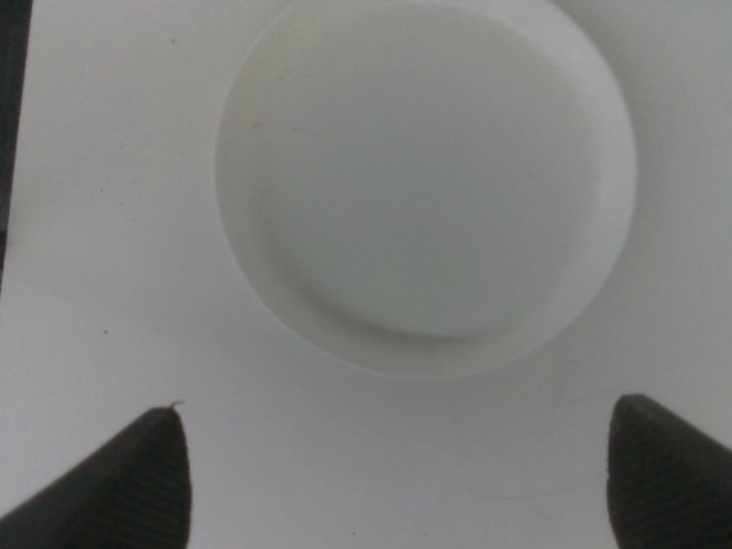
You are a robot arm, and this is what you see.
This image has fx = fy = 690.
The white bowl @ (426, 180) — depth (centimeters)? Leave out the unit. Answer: 31.2
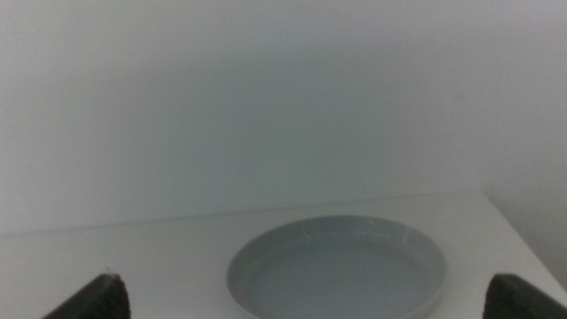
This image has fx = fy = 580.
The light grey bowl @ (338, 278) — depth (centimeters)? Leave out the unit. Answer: 50.7
